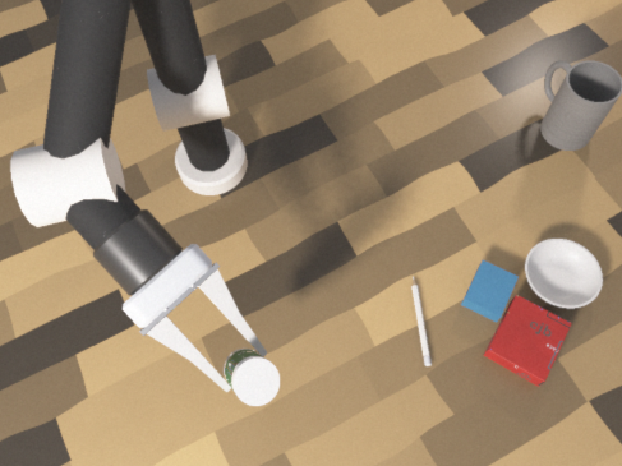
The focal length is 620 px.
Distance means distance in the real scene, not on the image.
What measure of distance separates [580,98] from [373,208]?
0.309m

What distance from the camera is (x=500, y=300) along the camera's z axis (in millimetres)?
803

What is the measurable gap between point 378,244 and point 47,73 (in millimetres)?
626

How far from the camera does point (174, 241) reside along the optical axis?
61.1 centimetres

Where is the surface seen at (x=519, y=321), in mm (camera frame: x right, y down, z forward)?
(259, 109, 788)

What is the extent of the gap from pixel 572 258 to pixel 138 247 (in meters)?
0.575

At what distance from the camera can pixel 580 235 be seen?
86.5 centimetres

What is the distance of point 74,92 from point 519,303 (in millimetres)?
580

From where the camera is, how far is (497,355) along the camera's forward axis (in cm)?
77.2

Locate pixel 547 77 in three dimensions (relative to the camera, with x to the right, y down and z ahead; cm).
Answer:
(34.6, -22.9, 91.1)

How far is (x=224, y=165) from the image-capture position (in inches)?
34.94

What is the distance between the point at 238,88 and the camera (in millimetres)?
988

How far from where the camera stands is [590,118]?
846 millimetres

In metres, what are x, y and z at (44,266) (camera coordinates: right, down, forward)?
(-0.380, 0.047, 0.867)

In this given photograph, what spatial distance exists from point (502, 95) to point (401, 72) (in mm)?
161

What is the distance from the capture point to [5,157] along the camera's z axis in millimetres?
945

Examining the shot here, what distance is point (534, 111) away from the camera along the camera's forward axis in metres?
0.953

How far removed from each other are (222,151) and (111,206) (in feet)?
0.977
